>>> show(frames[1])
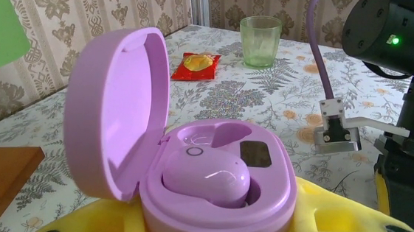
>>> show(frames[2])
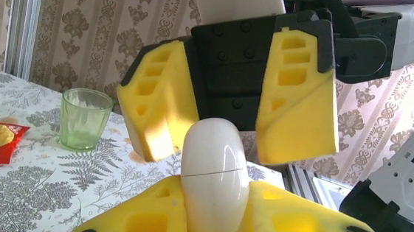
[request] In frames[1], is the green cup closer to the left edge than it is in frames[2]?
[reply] No.
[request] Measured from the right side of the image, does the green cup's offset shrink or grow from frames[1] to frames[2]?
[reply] Grow.
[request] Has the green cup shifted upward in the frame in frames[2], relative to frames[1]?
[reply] No.
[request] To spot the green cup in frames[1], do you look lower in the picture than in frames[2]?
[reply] No.
